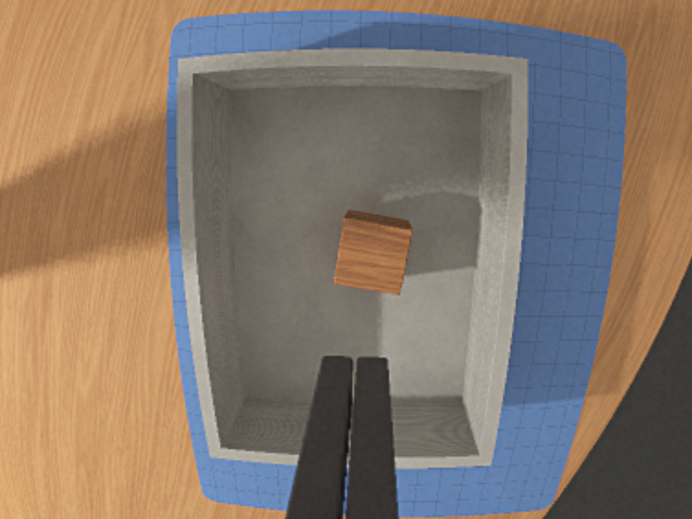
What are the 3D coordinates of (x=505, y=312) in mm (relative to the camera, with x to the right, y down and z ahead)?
(78, 26, 208)

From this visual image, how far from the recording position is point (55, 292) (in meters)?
0.294

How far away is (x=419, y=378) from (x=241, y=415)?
0.119m

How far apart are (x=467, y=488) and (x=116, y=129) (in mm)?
366

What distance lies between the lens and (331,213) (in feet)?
0.864

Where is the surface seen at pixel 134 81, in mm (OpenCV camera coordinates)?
(-139, -116, 255)

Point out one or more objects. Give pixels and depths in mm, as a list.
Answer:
- bin (287, 226): 267 mm
- block (373, 252): 230 mm

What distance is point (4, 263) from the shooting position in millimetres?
292

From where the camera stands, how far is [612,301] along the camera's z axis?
0.883 ft

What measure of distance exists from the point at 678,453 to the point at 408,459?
1.634 metres

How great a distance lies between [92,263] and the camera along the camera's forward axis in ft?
0.937

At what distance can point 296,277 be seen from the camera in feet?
0.899

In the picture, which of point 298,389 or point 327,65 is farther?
point 298,389

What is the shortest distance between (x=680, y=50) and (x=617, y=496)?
5.324 ft

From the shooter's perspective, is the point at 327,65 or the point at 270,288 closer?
the point at 327,65

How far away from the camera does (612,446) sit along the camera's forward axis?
3.937 feet

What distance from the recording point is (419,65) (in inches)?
7.26
